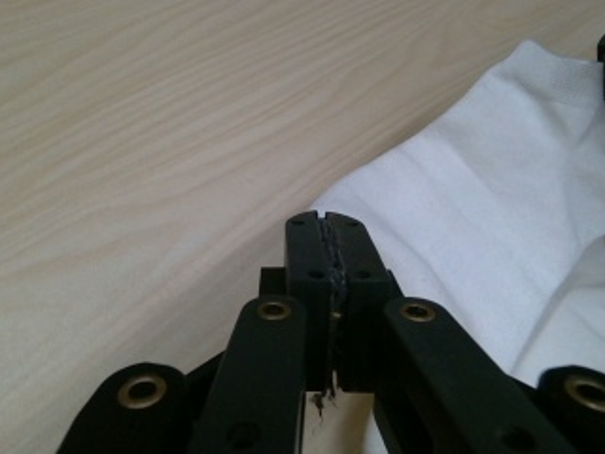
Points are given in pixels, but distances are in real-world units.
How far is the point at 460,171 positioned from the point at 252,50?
0.496ft

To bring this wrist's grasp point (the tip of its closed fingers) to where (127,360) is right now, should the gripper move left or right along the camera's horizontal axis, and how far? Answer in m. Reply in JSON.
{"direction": "left", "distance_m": 0.071}

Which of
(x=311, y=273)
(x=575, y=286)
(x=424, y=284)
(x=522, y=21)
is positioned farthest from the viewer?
(x=522, y=21)

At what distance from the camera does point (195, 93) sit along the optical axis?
22.4 centimetres

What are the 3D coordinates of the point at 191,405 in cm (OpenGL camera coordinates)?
(-1.7, -2.8, -6.3)

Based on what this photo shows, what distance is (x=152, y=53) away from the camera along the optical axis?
23.3 cm

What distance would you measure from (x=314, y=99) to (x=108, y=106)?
0.11 metres

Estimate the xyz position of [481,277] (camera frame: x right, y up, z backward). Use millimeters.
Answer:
(66, -19, -154)

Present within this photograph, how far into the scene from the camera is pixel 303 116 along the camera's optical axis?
0.23 m

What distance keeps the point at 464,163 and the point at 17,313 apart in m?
0.19

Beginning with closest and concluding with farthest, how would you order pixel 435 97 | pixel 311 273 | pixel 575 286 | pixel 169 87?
pixel 311 273 → pixel 575 286 → pixel 169 87 → pixel 435 97

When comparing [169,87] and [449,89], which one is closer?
[169,87]

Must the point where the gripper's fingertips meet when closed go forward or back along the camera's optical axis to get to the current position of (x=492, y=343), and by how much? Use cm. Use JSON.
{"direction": "forward", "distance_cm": 2.6}

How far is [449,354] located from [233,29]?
25.2 centimetres

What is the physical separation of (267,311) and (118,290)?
0.11 meters

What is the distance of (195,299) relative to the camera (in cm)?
16.6

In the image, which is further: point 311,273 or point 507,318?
point 507,318

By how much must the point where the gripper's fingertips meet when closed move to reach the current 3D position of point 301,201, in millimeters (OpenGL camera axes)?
(-6, 20, -87)

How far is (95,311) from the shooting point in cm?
15.6

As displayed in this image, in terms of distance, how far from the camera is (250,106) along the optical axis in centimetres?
22.6

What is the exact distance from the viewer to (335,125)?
232 millimetres

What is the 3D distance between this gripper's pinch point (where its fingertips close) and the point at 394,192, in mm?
64

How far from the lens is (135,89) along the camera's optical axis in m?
0.22

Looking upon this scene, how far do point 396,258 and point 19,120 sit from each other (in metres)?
0.19

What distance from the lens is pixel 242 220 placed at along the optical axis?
0.19 m

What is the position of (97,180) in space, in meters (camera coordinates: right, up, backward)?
(-0.094, 0.021, -0.185)

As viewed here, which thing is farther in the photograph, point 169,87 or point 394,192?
point 169,87
